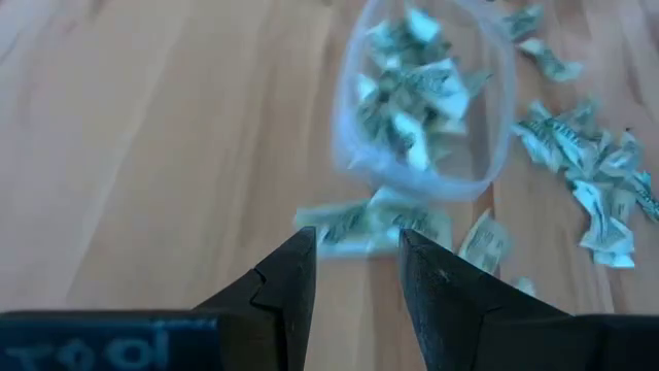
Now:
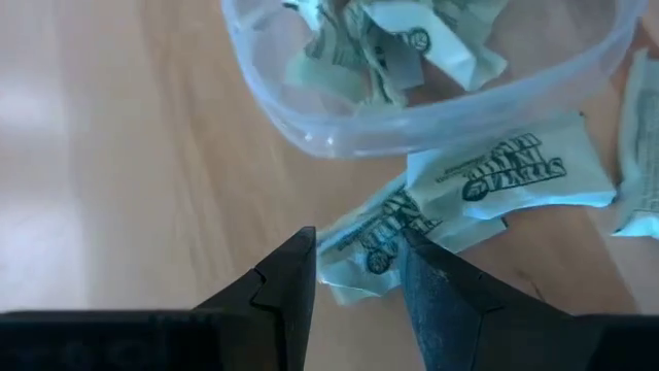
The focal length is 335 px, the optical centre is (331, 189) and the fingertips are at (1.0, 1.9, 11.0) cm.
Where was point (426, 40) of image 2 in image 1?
[412, 143]
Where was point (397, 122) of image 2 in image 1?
[385, 165]
